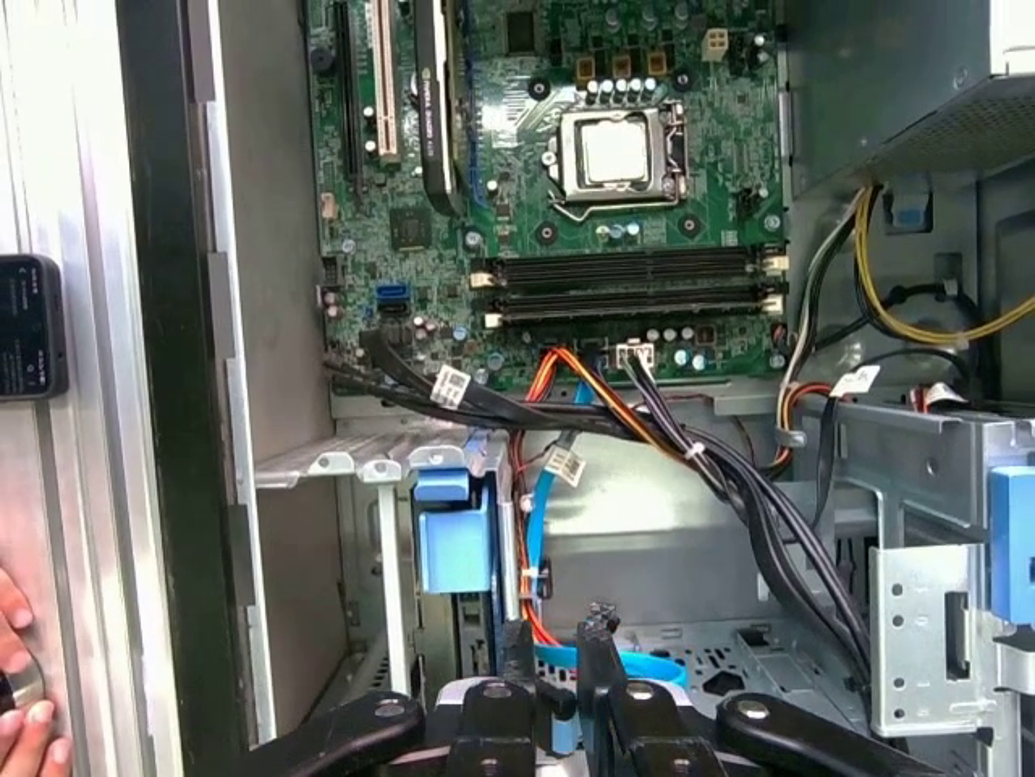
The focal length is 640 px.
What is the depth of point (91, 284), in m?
0.359
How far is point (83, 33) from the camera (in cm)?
35.2
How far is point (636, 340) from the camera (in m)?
0.319
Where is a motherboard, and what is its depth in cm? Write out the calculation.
Location: (547, 174)
Opposite edges: (317, 195), (781, 195)
Size in the image = 781 - 317 = 464 px
True size ≈ 24.3 cm
Depth = focal length × true size / size in the image = 640 × 24.3 / 464 = 33.5 cm
